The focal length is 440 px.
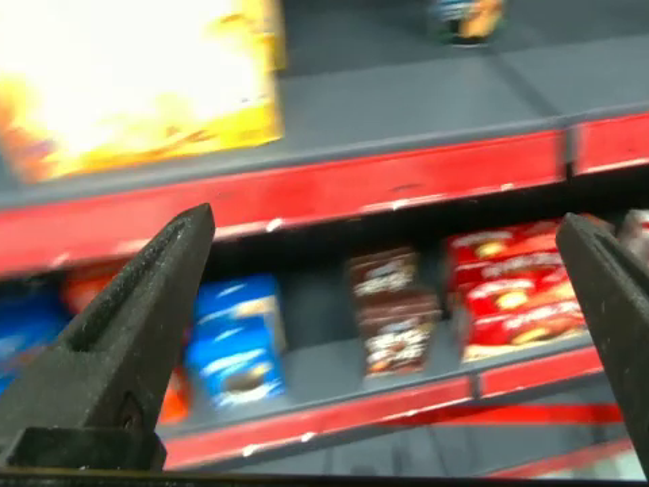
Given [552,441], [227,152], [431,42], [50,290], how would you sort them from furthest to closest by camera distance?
[552,441] → [50,290] → [431,42] → [227,152]

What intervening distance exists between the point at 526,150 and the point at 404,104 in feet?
0.335

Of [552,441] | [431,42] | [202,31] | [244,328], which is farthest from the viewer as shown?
[552,441]

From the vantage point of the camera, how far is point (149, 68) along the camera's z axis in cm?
28.5

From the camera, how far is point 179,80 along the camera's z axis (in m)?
0.292

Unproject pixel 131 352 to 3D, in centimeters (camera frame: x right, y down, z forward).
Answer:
(-3.5, 2.0, 8.3)

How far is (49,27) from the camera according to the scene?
263 millimetres

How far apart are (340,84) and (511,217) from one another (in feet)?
1.799

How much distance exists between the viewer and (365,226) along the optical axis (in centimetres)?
78.4

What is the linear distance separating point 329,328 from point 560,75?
464 mm

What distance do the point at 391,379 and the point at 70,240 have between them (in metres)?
0.458

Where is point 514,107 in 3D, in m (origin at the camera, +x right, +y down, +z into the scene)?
(0.151, -0.108, 0.353)

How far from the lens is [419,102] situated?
36.9cm

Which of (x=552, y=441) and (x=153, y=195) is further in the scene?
(x=552, y=441)

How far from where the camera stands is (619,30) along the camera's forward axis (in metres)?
0.438

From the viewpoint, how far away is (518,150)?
0.335m

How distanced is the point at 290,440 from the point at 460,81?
50.7cm

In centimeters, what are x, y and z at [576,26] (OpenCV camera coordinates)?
(25.8, -22.2, 45.2)

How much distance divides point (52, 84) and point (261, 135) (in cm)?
12.9

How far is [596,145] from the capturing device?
345 millimetres

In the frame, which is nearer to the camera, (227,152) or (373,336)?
(227,152)

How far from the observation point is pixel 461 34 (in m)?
0.432

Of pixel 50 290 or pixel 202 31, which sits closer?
pixel 202 31
